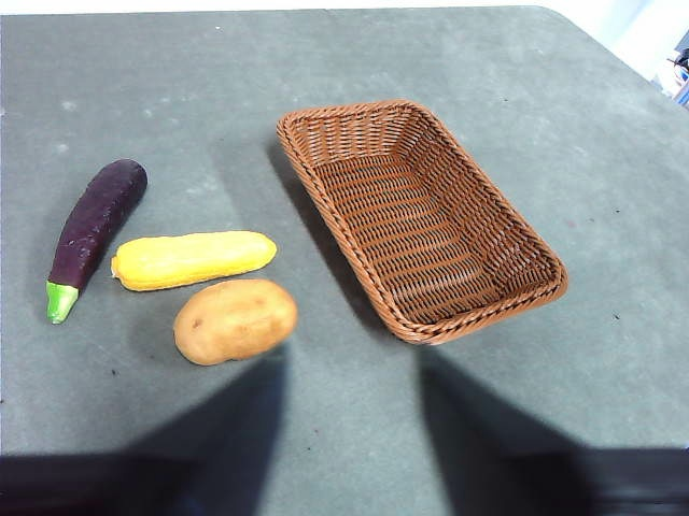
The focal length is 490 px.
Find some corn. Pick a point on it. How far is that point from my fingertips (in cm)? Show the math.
Where the fingertips would meet: pixel (352, 357), depth ≈ 13.3 cm
Corn: pixel (195, 260), depth ≈ 40.4 cm
Ahead = object depth - fingertip depth = 40.4 - 13.3 = 27.1 cm
Right of the fingertips ≈ -13.0 cm
Down from the fingertips ≈ -2.5 cm
Straight-line distance = sqrt(ahead^2 + right^2 + down^2) = sqrt(27.1^2 + (-13.0)^2 + (-2.5)^2) = 30.2 cm
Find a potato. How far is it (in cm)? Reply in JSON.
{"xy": [236, 320], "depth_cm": 35.6}
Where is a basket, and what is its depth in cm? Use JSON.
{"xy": [421, 221], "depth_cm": 52.8}
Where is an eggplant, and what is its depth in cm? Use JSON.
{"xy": [96, 221], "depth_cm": 40.6}
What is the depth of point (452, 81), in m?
0.752
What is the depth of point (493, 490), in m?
0.079
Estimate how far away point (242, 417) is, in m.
0.090
